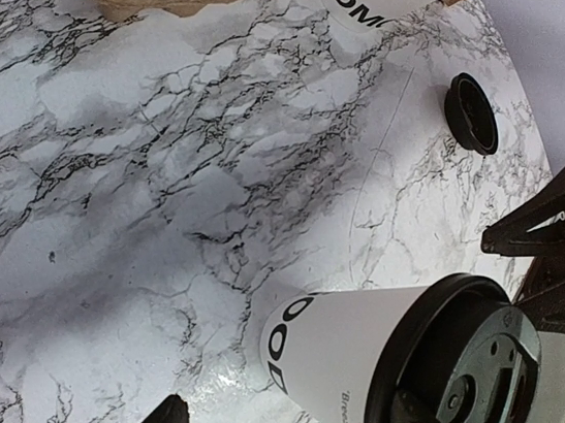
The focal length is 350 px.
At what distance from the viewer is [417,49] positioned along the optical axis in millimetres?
308

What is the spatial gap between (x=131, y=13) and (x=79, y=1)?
0.114 ft

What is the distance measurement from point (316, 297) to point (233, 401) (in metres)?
0.08

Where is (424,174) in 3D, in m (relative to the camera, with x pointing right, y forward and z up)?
(0.121, 0.281, 0.032)

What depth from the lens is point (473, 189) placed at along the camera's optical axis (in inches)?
12.78

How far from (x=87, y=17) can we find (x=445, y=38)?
1.197 ft

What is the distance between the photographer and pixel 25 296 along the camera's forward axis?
5.18 inches

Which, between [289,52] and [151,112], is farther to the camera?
[289,52]

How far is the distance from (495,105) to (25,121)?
0.49 meters

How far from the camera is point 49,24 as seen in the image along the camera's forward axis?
14.7cm

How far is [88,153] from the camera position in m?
0.16

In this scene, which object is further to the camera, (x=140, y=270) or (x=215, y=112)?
(x=215, y=112)

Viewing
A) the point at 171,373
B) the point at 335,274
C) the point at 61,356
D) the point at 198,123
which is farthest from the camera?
the point at 335,274

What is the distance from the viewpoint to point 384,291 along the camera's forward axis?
0.14 metres

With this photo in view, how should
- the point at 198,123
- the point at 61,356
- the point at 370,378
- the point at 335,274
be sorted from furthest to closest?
1. the point at 335,274
2. the point at 198,123
3. the point at 61,356
4. the point at 370,378

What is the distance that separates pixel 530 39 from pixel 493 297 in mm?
578

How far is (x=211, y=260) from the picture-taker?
0.597 ft

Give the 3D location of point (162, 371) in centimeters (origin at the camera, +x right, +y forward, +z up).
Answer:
(-6.2, 16.0, -8.2)

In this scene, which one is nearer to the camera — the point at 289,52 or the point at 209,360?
the point at 209,360

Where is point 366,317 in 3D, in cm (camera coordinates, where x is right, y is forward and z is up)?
(3.1, 12.3, -3.9)

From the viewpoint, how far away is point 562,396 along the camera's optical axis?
1.637 ft

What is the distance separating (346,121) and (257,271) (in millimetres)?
126

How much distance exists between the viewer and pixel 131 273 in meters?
0.16
